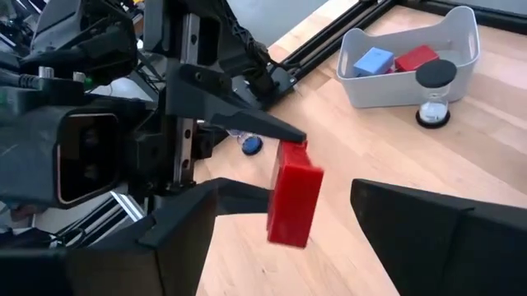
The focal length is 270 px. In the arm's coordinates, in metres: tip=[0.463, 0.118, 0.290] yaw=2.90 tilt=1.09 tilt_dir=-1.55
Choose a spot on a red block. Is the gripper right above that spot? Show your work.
Red block: pixel (297, 177)
Where the gripper would land: (288, 192)
Error right in the image ≈ 0.007 m
Error up in the image ≈ 0.002 m
Image right, in the arm's axes = (cos(yaw), sin(yaw)) = (cos(2.90), sin(2.90)) = (-0.971, 0.239)
Image up, in the arm's axes = (-sin(yaw), cos(yaw)) = (-0.239, -0.971)
Move = error right × image right + error up × image up = 0.007 × (-0.971, 0.239) + 0.002 × (-0.239, -0.971) = (-0.007, 0.000) m
Goal = tip + move = (0.463, 0.118) + (-0.007, 0.000) = (0.456, 0.118) m
Distance to move = √((-0.007)² + 0.000²) = 0.007 m
Lined up (within 0.02 m)? 0.007 < 0.02, so yes
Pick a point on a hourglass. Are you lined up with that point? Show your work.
Hourglass: pixel (436, 72)
Where the gripper would land: (288, 192)
Error right in the image ≈ 0.144 m
Error up in the image ≈ 0.244 m
Image right, in the arm's axes = (cos(yaw), sin(yaw)) = (cos(2.90), sin(2.90)) = (-0.971, 0.239)
Image up, in the arm's axes = (-sin(yaw), cos(yaw)) = (-0.239, -0.971)
Move = error right × image right + error up × image up = 0.144 × (-0.971, 0.239) + 0.244 × (-0.239, -0.971) = (-0.198, -0.203) m
Goal = tip + move = (0.463, 0.118) + (-0.198, -0.203) = (0.265, -0.085) m
Distance to move = √((-0.198)² + (-0.203)²) = 0.284 m
Lined up (within 0.02 m)? 0.284 ≥ 0.02, so no
